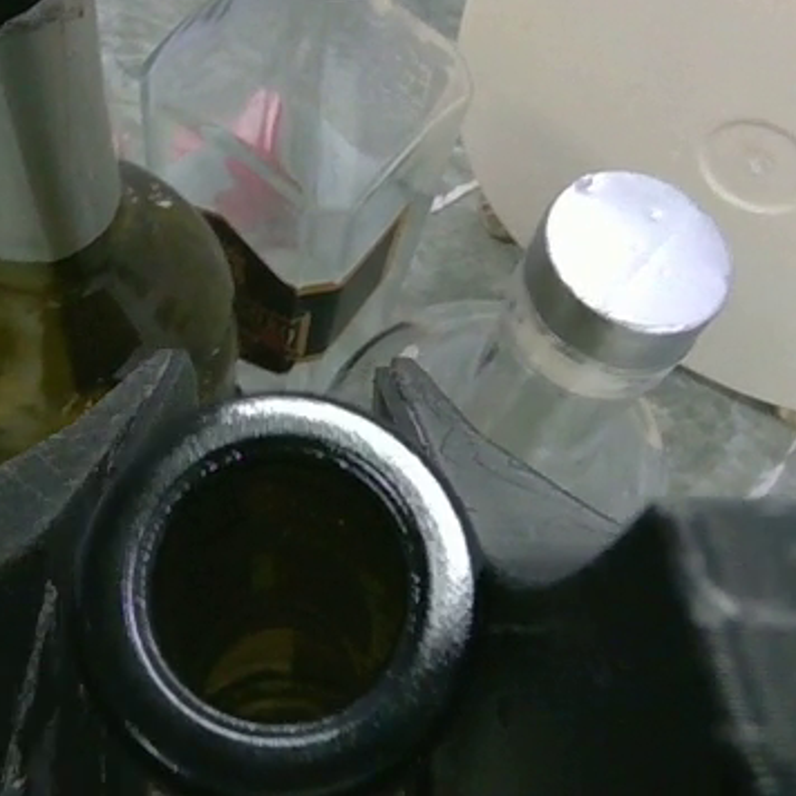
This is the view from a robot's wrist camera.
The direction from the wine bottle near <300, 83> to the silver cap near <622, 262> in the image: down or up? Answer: Down.
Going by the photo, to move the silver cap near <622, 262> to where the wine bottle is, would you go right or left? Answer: Left.
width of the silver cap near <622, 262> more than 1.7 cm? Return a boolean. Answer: True
